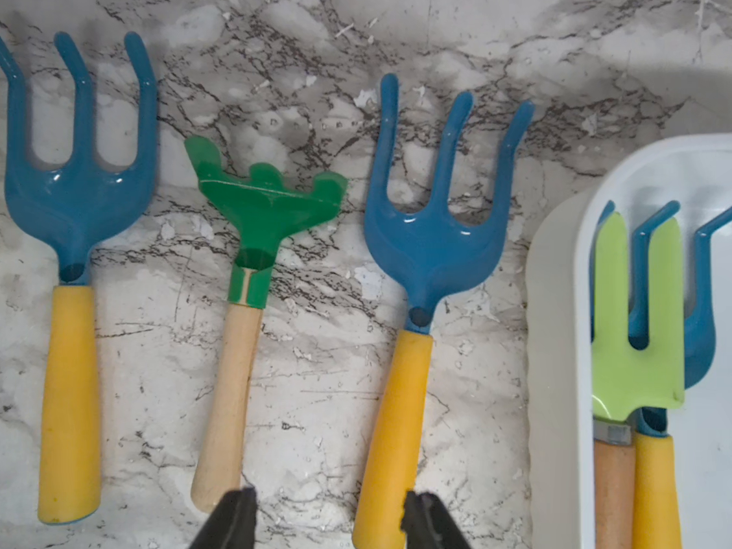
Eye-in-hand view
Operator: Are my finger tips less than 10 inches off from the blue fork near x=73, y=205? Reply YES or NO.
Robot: YES
